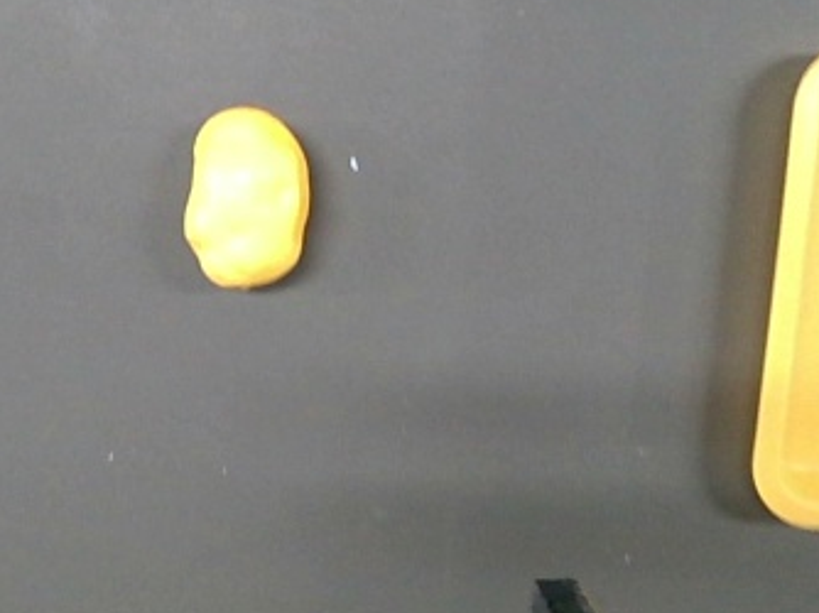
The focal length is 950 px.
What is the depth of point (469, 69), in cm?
51.5
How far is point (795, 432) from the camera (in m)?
0.536
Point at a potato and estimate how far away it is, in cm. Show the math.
Pixel: (251, 197)
Edges: (237, 287), (260, 110)
Size in the image = √((260 − 237)² + (287 − 110)²) = 178 px
Real size ≈ 9.5 cm
Distance from the camera = focal length × real size ÷ size in the image = 950 × 9.5 ÷ 178 = 50.7 cm
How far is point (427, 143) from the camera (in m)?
0.522
